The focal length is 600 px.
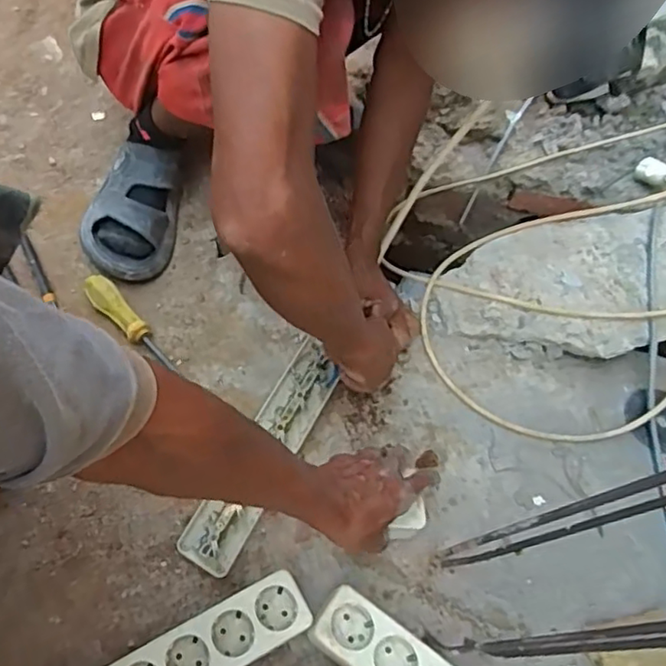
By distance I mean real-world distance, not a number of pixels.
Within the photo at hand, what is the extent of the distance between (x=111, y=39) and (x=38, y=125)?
283 millimetres

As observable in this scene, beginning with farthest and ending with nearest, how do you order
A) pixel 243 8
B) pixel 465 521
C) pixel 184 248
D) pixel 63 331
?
pixel 184 248 → pixel 465 521 → pixel 243 8 → pixel 63 331

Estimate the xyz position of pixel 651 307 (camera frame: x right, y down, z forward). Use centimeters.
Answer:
(37.6, -3.1, 78.7)

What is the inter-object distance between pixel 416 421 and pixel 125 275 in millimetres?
386

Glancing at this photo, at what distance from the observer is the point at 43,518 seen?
1.906 feet

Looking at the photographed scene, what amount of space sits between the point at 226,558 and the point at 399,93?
53.8cm

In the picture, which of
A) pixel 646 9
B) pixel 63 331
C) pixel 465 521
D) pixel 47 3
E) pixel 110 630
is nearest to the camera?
pixel 63 331

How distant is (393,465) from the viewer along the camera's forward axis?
568 millimetres

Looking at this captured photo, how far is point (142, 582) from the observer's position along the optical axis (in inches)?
22.43

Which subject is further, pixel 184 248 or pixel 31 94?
pixel 31 94

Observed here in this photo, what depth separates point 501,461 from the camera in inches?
27.44

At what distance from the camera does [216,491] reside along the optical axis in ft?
1.298

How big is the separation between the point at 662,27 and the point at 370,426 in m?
0.832

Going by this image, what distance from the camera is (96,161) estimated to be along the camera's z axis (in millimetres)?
840

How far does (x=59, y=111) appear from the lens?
88.0cm

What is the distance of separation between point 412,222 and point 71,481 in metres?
0.820

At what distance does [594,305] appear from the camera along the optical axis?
0.777 m

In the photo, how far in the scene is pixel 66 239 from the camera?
74.5cm

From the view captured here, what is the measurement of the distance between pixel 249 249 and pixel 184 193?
0.480m

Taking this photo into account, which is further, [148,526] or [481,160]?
[481,160]

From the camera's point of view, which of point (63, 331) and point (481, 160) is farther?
point (481, 160)

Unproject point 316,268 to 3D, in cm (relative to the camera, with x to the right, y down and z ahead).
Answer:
(-1.4, -4.5, 41.9)

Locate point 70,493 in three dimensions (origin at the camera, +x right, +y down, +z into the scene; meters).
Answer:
(-0.275, 0.168, 0.597)
